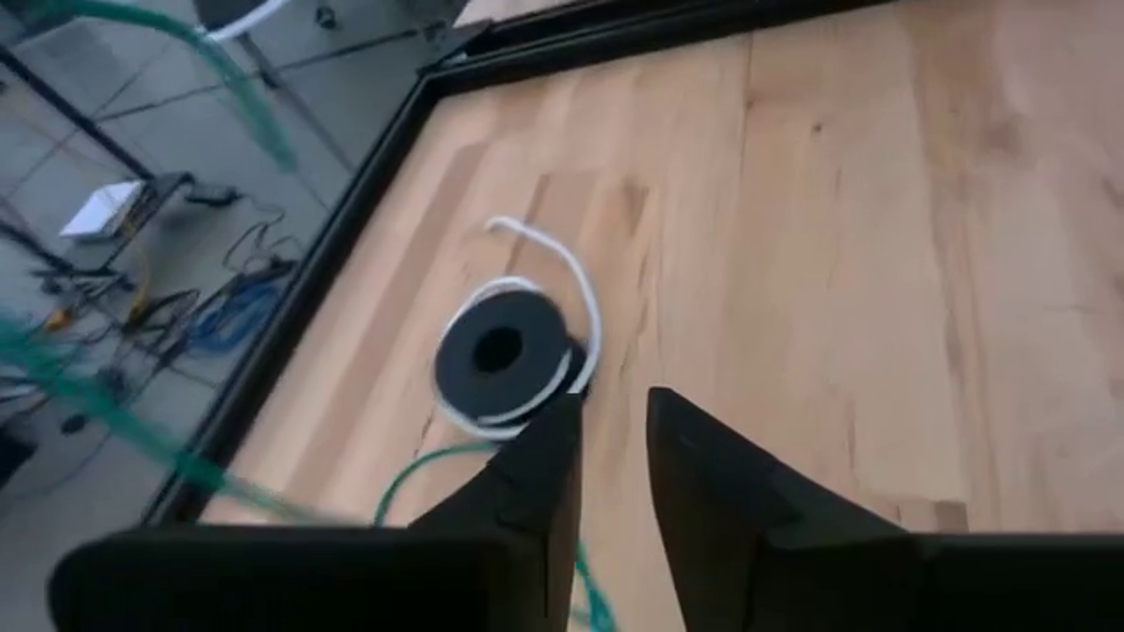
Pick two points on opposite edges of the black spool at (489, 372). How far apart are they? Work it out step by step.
Physical span ≈ 6.6 cm
Endpoints: (448, 407), (561, 313)
Span in pixels = sqrt((561 - 448)^2 + (407 - 313)^2) = 147 px
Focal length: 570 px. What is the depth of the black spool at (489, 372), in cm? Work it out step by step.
Depth = focal length * physical span / span in pixels = 570 * 6.6 / 147 = 25.6 cm
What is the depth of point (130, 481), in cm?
155.6
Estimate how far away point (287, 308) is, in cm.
37.0
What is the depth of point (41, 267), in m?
2.34
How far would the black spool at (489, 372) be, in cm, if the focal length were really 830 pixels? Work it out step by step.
Depth = focal length * physical span / span in pixels = 830 * 6.6 / 147 = 37.3 cm
